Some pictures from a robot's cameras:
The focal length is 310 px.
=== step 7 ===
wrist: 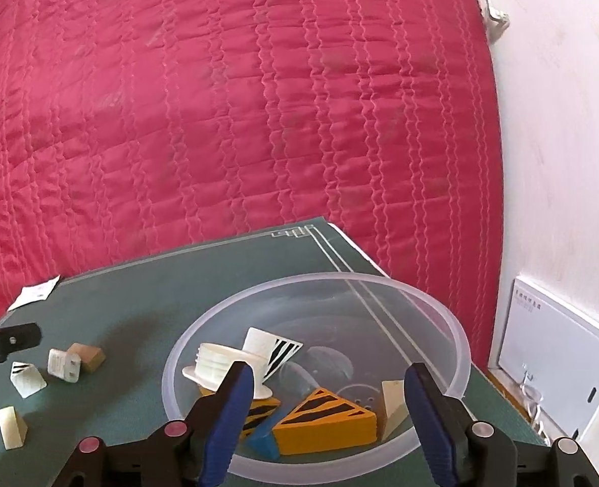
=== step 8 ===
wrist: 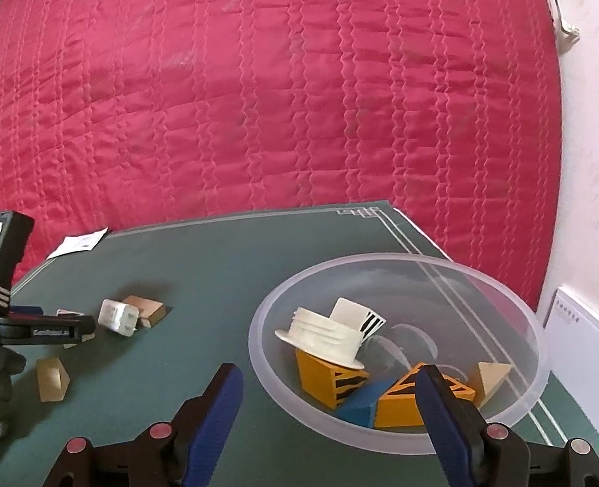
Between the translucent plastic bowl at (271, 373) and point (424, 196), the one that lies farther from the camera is point (424, 196).
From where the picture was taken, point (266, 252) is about 44.3cm away.
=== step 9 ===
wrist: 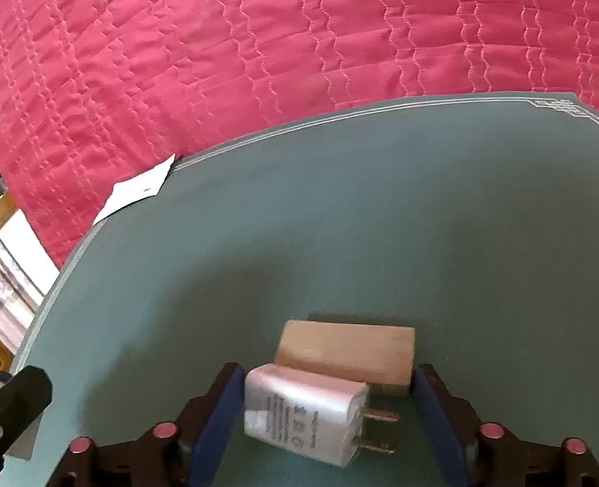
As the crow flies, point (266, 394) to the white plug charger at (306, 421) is 1.8cm.
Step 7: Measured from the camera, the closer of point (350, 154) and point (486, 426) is point (486, 426).
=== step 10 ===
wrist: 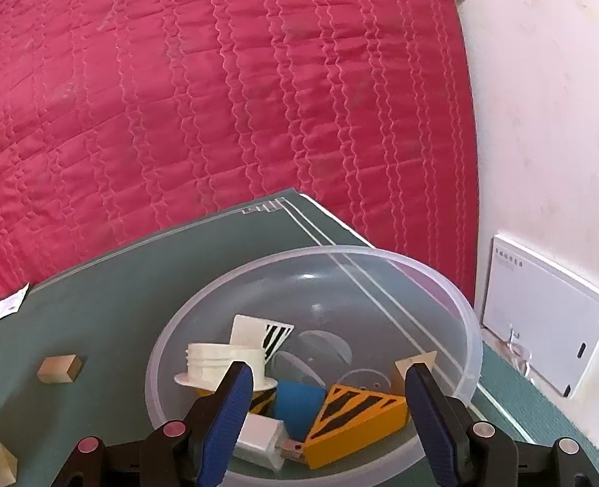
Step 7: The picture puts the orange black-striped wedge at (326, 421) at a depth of 14.9cm.
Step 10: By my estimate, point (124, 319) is 31.9cm from the camera.
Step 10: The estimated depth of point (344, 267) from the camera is 28.9cm.
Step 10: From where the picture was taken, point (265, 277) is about 28.7cm away.
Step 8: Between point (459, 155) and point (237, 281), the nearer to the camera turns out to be point (237, 281).
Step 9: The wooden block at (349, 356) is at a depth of 12.0cm.
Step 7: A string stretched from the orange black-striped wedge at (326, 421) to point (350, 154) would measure 58.0cm.
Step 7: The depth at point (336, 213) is 67.0cm.
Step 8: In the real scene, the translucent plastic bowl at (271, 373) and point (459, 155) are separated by 63.6cm, point to point.
